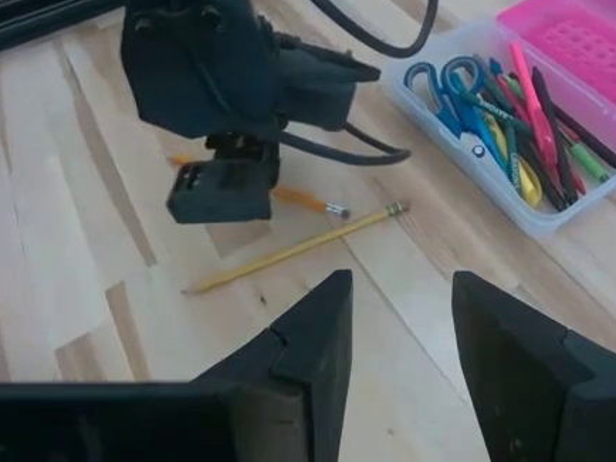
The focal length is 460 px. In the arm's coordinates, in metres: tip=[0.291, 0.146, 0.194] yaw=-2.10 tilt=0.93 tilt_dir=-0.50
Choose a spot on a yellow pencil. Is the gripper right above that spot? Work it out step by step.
Yellow pencil: pixel (398, 206)
Where the gripper would land: (389, 421)
Offset right in the image ≈ 0.013 m
Offset up in the image ≈ 0.165 m
Image right, in the arm's axes = (cos(yaw), sin(yaw)) = (cos(-2.10), sin(-2.10)) = (-0.505, -0.863)
Image up, in the arm's axes = (-sin(yaw), cos(yaw)) = (0.863, -0.505)
Move = offset right * image right + offset up * image up = 0.013 * (-0.505, -0.863) + 0.165 * (0.863, -0.505) = (0.136, -0.095) m
Target = tip + move = (0.291, 0.146) + (0.136, -0.095) = (0.427, 0.051) m
Length of the move = sqrt(0.136^2 + (-0.095)^2) = 0.166 m
Lined up (within 0.02 m)? 0.166 >= 0.02, so no
